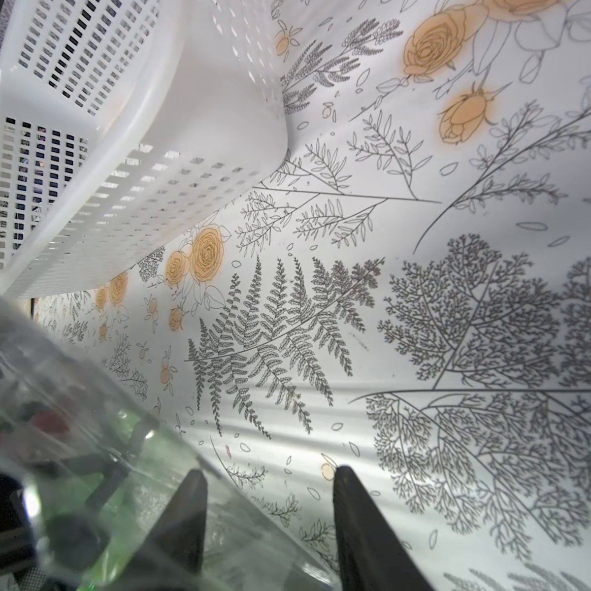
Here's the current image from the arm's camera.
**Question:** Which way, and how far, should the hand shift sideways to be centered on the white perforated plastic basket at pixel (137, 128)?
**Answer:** Left 4.3cm.

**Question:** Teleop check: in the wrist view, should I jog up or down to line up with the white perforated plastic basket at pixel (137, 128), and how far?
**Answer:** Up 8.6cm.

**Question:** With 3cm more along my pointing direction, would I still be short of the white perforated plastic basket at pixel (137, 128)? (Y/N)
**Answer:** Y.

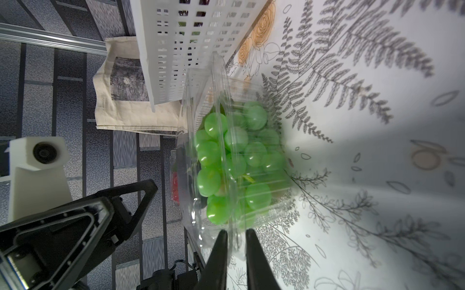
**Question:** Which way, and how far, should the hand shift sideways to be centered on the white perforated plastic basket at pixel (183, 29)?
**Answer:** Left 4.8cm.

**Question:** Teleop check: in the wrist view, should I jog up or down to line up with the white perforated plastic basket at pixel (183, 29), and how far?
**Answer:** Up 11.1cm.

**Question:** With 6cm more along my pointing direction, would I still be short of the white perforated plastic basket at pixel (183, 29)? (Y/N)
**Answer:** Y.

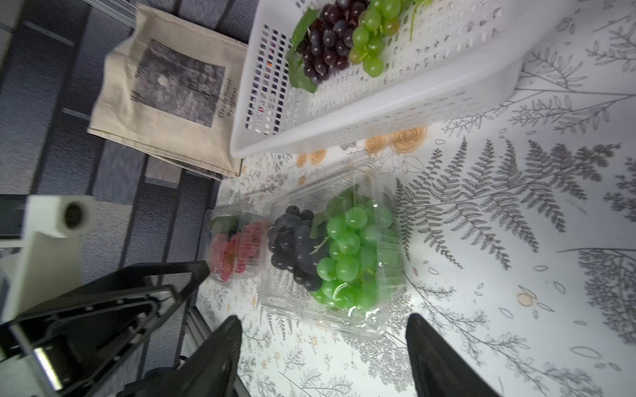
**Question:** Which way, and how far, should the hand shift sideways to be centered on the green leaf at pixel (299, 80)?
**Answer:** Left 3.8cm.

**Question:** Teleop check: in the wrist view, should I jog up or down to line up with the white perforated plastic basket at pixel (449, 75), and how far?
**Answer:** Up 9.0cm.

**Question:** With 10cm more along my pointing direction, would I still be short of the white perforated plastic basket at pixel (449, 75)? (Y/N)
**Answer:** N.

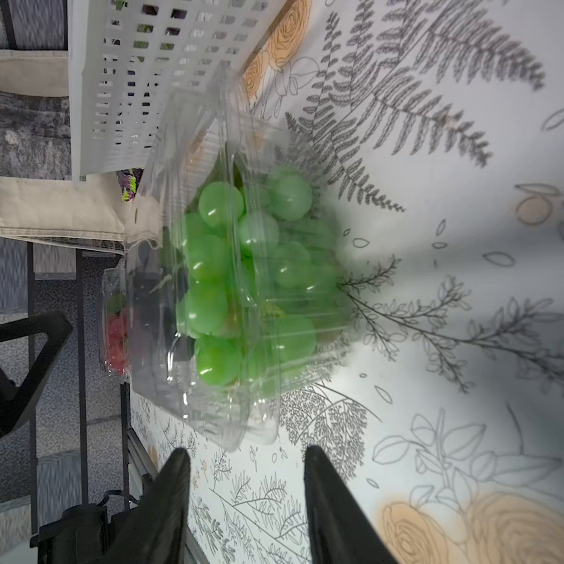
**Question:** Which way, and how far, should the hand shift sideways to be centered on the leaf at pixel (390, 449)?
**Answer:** Right 5.8cm.

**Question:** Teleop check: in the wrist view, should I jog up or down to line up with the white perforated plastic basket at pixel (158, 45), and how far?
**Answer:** Up 12.1cm.

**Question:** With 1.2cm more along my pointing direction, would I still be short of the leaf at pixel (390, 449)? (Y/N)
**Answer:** Y.

